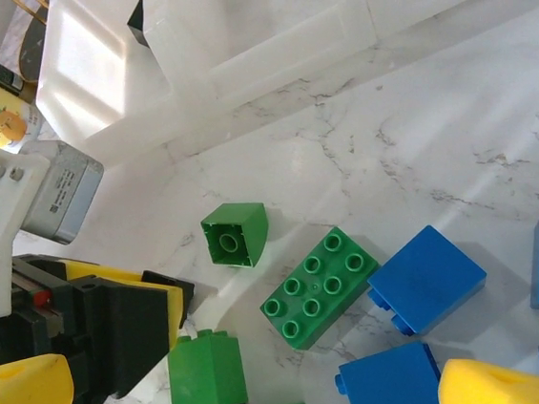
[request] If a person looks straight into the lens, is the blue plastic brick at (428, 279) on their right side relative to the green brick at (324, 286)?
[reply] No.
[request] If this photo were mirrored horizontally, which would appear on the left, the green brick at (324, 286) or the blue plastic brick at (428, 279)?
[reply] The blue plastic brick.
